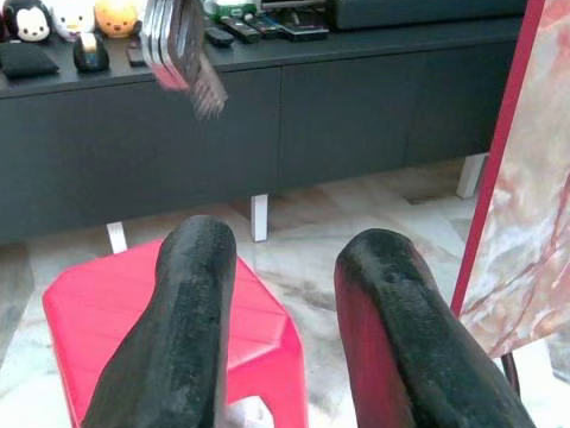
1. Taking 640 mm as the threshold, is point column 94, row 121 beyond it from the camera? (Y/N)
Y
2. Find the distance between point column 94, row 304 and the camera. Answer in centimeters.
That's 59.8 cm.
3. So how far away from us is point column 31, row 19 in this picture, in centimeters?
Depth: 109.6 cm.
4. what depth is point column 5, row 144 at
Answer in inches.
Somewhere near 36.4 in.
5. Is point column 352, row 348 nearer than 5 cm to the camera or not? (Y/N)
N
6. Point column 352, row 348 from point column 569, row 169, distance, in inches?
They're about 27.0 in apart.
